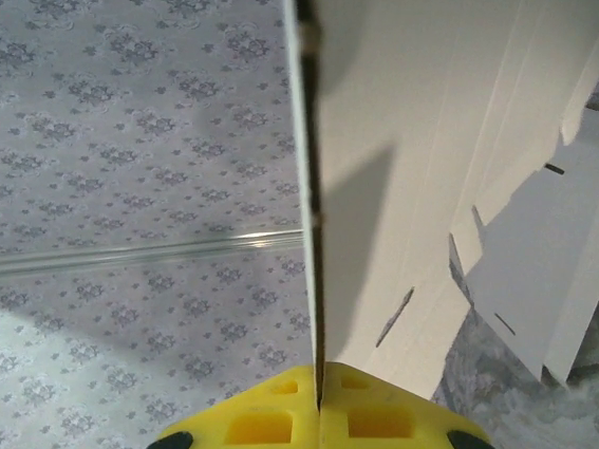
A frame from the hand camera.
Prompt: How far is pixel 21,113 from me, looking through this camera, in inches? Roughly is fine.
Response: The distance from the camera to pixel 21,113 is 21 inches.

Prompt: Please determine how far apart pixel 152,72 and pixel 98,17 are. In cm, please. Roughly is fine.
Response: The real-world distance between pixel 152,72 and pixel 98,17 is approximately 8 centimeters.

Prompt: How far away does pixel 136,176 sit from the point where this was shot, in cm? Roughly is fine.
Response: Pixel 136,176 lies at roughly 66 centimeters from the camera.

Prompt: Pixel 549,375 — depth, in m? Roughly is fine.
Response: From the lens, pixel 549,375 is about 0.45 meters away.

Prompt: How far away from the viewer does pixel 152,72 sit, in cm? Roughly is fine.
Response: Seen from the camera, pixel 152,72 lies at a depth of 51 centimeters.

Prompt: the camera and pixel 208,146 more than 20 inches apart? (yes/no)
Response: Yes

